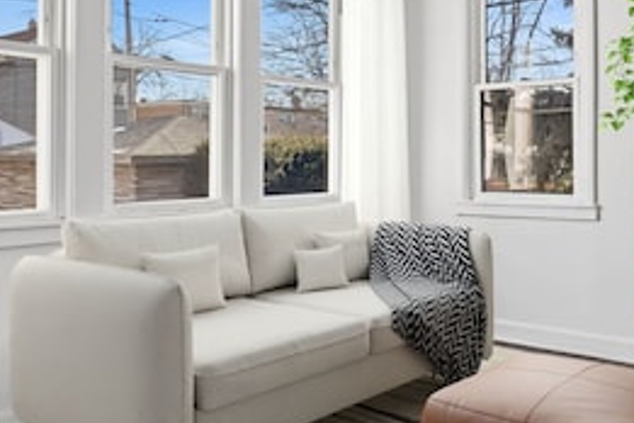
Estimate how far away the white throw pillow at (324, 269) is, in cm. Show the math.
Edge pixels: (295, 272), (346, 265)
Real size ≈ 23.7 cm
Size in pixels = sqrt((346 - 295)^2 + (272 - 265)^2) = 51 px
Focal length ≈ 740 px
Distance from the camera = focal length * real size / size in pixels = 740 * 23.7 / 51 = 343.9 cm
